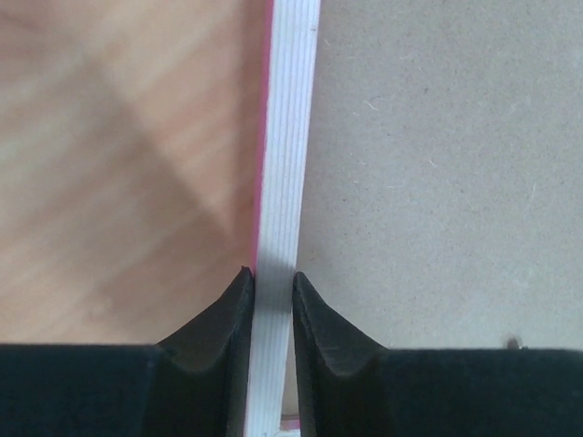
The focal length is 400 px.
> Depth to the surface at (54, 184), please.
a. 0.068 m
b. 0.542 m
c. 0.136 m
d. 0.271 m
c. 0.136 m
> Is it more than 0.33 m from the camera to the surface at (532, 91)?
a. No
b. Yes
a. No
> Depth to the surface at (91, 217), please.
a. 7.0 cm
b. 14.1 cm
b. 14.1 cm
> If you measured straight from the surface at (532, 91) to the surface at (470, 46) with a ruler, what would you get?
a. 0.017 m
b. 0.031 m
b. 0.031 m
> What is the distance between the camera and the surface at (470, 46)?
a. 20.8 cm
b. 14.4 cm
b. 14.4 cm
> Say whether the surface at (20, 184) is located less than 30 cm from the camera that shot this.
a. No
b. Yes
b. Yes
